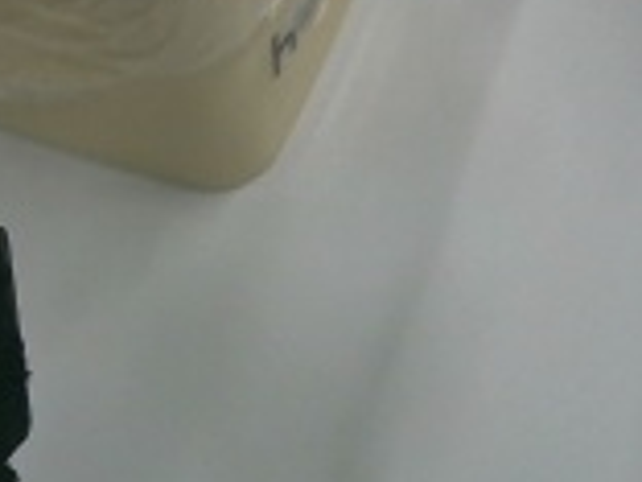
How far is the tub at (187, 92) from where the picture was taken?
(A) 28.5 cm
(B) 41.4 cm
(A)
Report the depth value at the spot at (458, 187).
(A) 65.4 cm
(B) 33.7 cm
(B)
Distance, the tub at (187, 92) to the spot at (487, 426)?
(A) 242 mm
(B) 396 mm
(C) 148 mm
(C)
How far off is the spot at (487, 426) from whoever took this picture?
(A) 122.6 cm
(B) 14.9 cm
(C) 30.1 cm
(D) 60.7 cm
(C)
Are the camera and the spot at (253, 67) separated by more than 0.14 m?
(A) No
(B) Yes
(B)
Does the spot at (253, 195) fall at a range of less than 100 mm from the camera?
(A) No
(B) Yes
(A)
